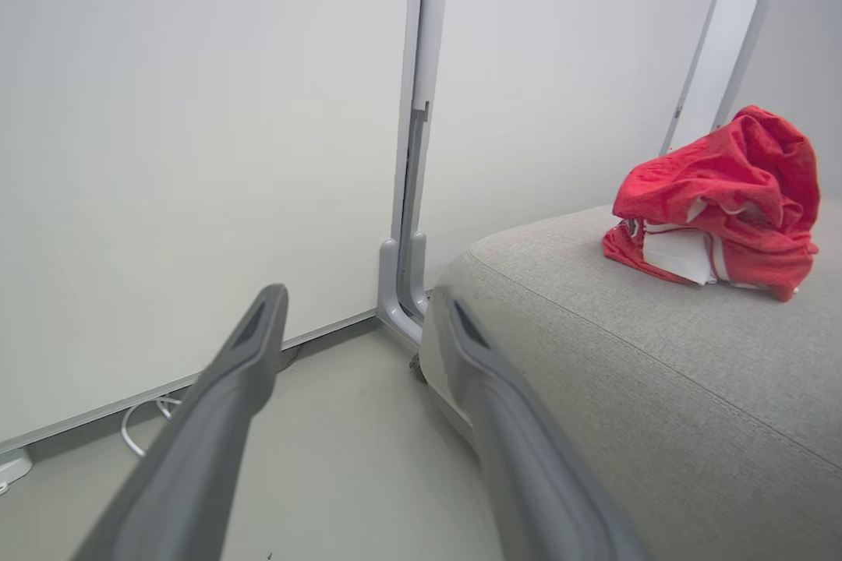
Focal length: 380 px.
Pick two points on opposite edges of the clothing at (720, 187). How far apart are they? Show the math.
Actual span: about 16.6 cm
Endpoints: (703, 284), (733, 118)
Span in the image = sqrt((733 - 703)^2 + (284 - 118)^2) = 169 px
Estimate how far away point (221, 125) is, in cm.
51.7
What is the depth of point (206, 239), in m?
0.571
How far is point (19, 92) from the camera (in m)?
0.388
